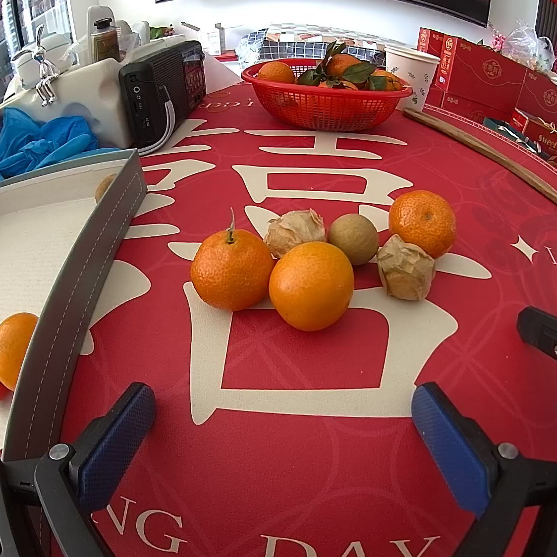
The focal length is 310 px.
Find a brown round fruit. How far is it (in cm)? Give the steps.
Position in the image: (354, 239)
Edge pixels: (336, 219), (374, 255)
Size in the image = sqrt((374 - 336)^2 + (255 - 219)^2) = 52 px
True size ≈ 2.4 cm
Distance = focal length * true size / size in the image = 310 * 2.4 / 52 = 14.3 cm
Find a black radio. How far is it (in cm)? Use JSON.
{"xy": [164, 93], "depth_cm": 19.5}
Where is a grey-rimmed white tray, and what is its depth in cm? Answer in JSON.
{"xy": [91, 269], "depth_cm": 13.2}
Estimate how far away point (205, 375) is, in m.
0.12
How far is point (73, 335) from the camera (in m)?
0.12
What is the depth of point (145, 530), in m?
0.08
